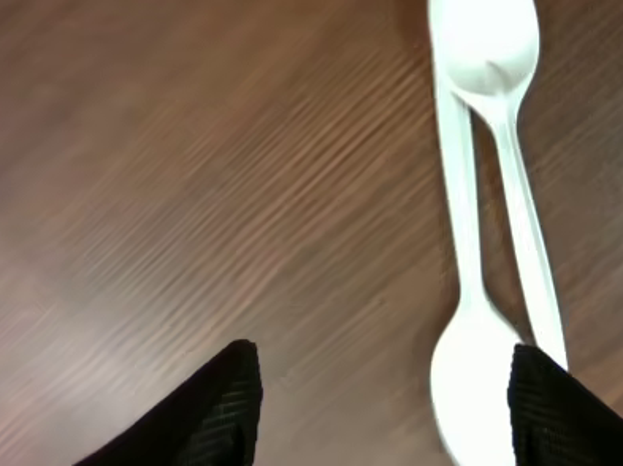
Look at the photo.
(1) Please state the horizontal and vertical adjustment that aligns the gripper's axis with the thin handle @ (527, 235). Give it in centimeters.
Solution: It's 5.3cm right and 2.8cm down.
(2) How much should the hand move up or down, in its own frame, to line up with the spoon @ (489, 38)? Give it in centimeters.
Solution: It's 4.1cm up.
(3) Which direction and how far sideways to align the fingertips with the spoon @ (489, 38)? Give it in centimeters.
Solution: Maybe 3.6cm right.
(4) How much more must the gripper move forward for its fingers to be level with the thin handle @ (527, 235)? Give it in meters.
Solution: That'd be 0.094m.
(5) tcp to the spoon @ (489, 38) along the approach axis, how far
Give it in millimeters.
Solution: Roughly 111mm ahead of the tips.
